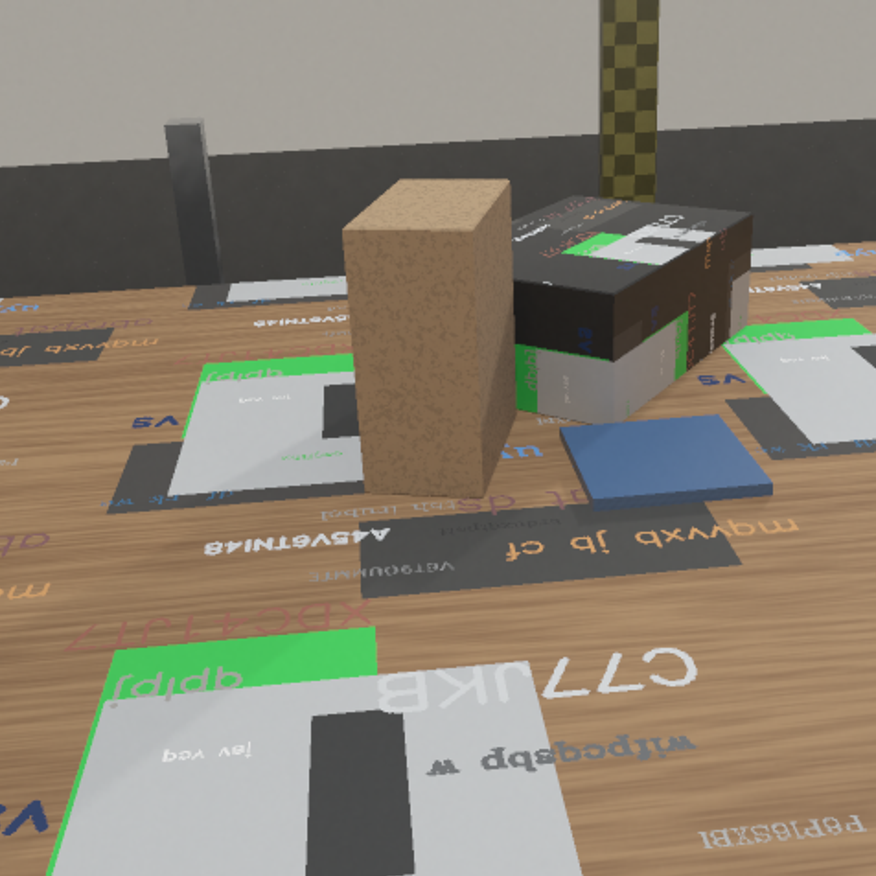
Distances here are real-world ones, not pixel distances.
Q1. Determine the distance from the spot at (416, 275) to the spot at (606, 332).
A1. about 113 mm

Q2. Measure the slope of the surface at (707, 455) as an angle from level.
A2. about 0 deg

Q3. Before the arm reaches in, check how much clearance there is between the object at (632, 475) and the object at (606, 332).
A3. about 5 mm

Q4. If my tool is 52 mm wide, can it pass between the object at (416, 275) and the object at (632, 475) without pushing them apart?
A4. no

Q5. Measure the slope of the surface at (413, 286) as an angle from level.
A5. about 90 deg

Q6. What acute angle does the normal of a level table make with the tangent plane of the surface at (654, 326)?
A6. about 0 deg

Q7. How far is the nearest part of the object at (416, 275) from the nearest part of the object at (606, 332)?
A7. about 7 mm

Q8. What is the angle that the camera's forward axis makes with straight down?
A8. about 66 deg

